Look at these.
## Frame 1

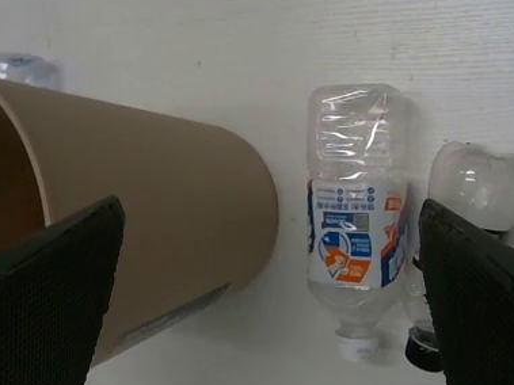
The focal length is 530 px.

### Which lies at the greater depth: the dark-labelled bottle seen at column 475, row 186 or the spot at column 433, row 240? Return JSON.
{"answer": "dark-labelled bottle seen at column 475, row 186"}

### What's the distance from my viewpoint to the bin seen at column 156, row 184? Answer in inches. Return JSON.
{"answer_in": 12.2}

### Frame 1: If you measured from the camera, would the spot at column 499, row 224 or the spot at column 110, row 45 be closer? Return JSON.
{"answer": "spot at column 499, row 224"}

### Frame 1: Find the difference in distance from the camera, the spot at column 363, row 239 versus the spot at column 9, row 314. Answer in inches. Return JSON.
{"answer_in": 10.3}

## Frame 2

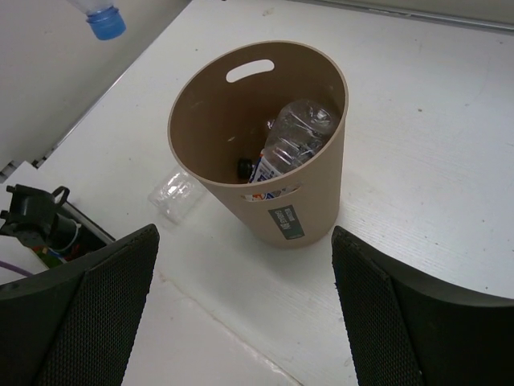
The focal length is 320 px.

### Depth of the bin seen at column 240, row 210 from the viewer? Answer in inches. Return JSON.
{"answer_in": 14.1}

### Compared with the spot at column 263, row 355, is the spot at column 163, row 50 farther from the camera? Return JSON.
{"answer": true}

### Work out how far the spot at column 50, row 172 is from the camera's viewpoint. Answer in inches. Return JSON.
{"answer_in": 29.1}

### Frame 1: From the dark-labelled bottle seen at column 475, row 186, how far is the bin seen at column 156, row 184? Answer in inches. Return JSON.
{"answer_in": 7.7}

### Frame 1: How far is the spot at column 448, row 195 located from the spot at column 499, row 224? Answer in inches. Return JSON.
{"answer_in": 1.4}

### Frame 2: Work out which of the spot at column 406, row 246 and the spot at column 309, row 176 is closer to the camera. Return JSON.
{"answer": "spot at column 309, row 176"}

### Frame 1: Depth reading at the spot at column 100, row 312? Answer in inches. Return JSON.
{"answer_in": 5.5}

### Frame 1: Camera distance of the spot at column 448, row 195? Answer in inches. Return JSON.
{"answer_in": 13.1}

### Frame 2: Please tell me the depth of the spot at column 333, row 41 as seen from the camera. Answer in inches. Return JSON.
{"answer_in": 26.8}

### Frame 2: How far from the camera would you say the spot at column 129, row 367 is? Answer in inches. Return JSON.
{"answer_in": 19.0}

